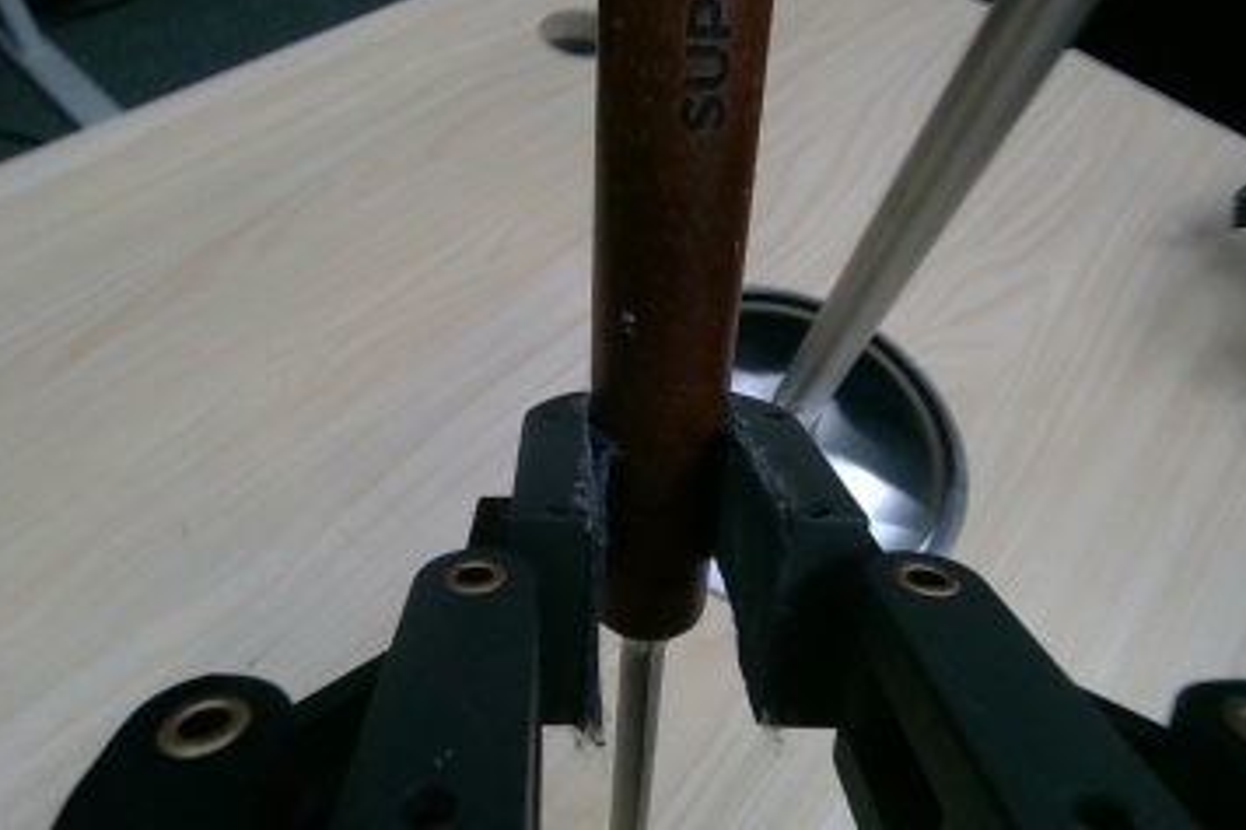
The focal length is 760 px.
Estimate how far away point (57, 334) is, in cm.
28.6
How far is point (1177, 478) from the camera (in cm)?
31.5
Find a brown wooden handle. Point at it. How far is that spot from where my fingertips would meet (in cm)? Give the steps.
Where the fingertips would meet: at (652, 460), depth ~ 11.4 cm
Brown wooden handle: at (684, 36), depth ~ 7.5 cm
Ahead = object depth - fingertip depth = 7.5 - 11.4 = -3.9 cm
Right of the fingertips ~ 0.0 cm
Down from the fingertips ~ -4.4 cm
Distance = sqrt(ahead**2 + right**2 + down**2) = sqrt((-3.9)**2 + 0.0**2 + (-4.4)**2) = 5.9 cm
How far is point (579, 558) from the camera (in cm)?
7.7
